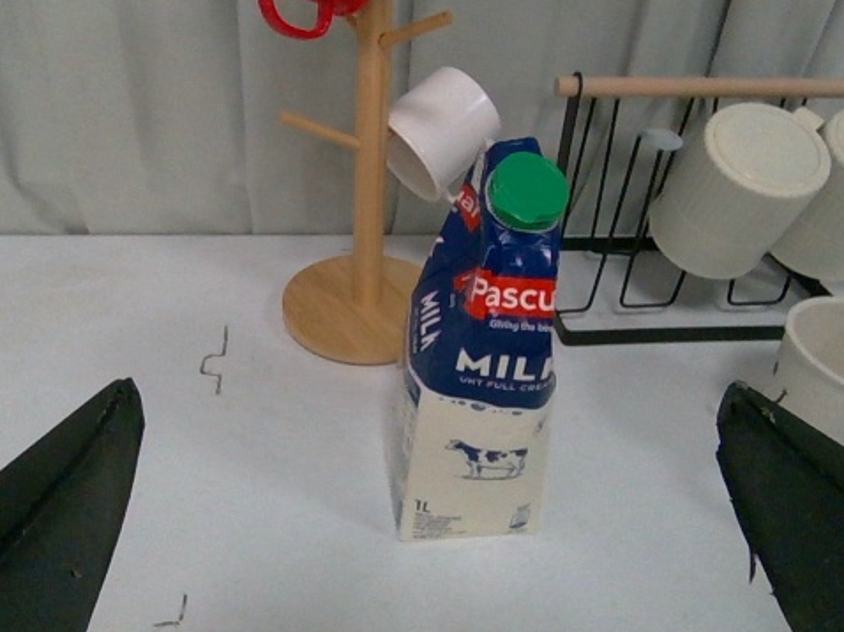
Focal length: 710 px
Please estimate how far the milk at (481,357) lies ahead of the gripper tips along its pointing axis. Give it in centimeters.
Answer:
Roughly 14.8 cm.
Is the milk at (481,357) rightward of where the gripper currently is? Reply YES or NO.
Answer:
YES
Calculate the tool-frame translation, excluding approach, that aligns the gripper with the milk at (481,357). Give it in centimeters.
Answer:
4.3 cm to the right, then 11.7 cm down.
